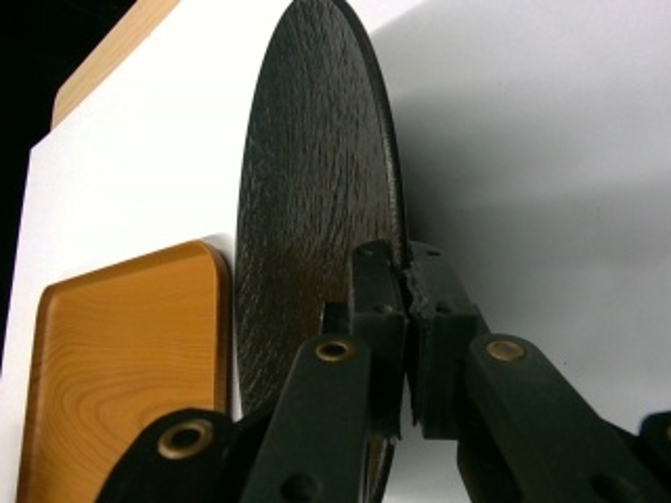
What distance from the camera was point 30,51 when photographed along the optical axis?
117.3cm

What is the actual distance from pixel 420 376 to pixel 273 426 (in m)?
0.031

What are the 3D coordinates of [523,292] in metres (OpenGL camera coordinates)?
(0.068, -0.015, -0.162)

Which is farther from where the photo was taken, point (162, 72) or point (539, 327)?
point (162, 72)

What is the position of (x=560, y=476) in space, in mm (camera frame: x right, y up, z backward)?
(23, -23, -46)

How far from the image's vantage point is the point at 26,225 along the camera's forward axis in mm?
680

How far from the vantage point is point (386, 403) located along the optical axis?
0.254ft

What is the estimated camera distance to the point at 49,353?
1.711 feet

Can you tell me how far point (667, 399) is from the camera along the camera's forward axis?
12.9 cm

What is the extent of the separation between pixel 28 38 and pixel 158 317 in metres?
1.204

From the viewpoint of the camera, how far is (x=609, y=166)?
148 mm

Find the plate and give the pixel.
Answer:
(317,198)

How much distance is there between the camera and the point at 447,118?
195 mm

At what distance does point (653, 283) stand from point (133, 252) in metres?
0.383

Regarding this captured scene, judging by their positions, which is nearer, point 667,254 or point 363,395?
point 363,395

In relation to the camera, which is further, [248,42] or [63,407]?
[63,407]

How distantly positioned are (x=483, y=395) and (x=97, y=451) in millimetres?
426

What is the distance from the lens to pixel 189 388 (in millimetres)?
303
